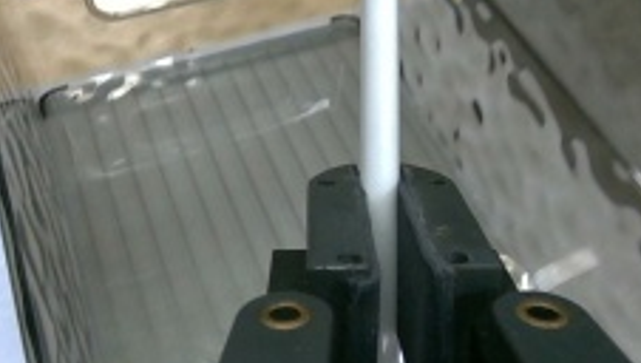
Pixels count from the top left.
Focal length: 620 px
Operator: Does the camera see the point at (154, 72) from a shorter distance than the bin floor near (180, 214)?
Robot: no
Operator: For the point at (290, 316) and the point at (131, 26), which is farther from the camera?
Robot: the point at (131, 26)
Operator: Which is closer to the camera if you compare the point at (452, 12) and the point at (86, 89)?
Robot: the point at (452, 12)
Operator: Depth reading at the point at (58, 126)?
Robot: 9.8 inches
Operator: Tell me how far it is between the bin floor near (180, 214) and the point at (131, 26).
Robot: 3.3 inches
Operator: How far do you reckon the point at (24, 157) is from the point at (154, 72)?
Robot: 3.7 inches
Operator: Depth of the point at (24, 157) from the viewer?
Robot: 7.3 inches
